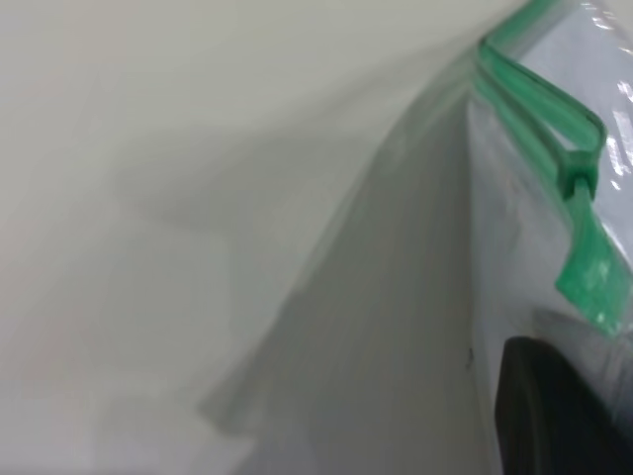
### Is the spot at pixel x=163, y=434 less than 360mm from the camera? Return JSON.
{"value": true}

### Estimate how far from the lens the spot at pixel x=308, y=163 is. Give it in millimeters. Return JSON.
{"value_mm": 222}

### Is it the spot at pixel x=348, y=79 or the spot at pixel x=5, y=167 that's closer to the camera? Return JSON.
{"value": "spot at pixel x=5, y=167"}

### what is distance of the spot at pixel x=190, y=357 to the camera
Give it in millimeters. Return JSON.
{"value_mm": 177}

### What's the depth of the spot at pixel x=142, y=439 in this frame in millimeters? Return JSON.
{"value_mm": 163}

### Measure how far the spot at pixel x=142, y=439 and the spot at pixel x=5, y=167 are from each other. Give it in millimeters. Return JSON.
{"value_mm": 84}

### What's the distance to the spot at pixel x=264, y=190 from the camera position in millimeters? Return JSON.
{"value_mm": 208}

### Any idea how far the spot at pixel x=190, y=357 is from the spot at pixel x=163, y=434 in millimeters? Return JSON.
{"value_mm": 22}

